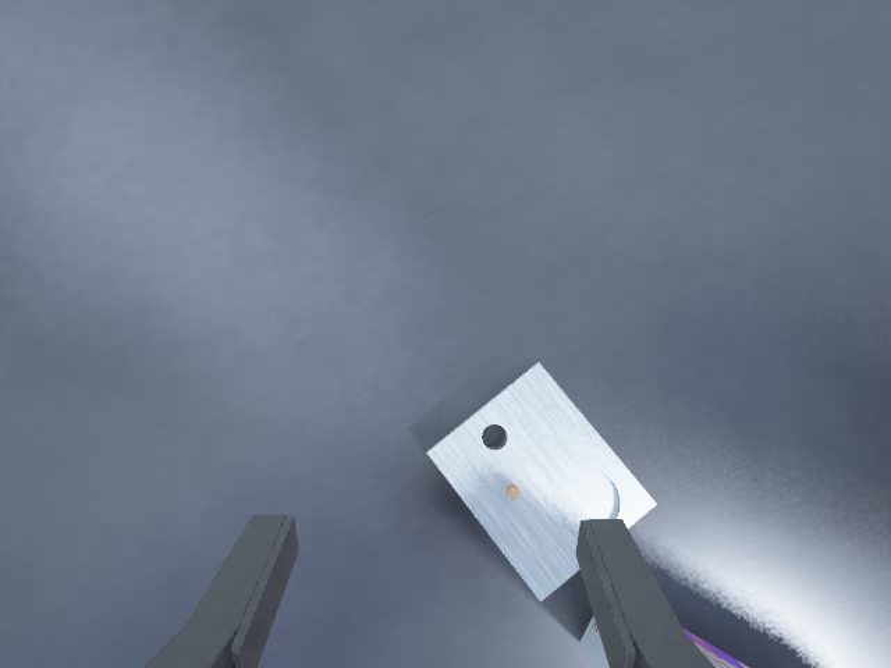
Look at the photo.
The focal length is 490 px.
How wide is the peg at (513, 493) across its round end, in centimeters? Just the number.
0.5
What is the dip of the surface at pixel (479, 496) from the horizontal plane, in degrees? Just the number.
0
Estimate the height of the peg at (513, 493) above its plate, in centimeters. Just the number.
0.9
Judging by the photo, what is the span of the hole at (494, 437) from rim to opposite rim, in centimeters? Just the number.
1.2
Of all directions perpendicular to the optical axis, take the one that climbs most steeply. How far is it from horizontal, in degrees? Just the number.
9
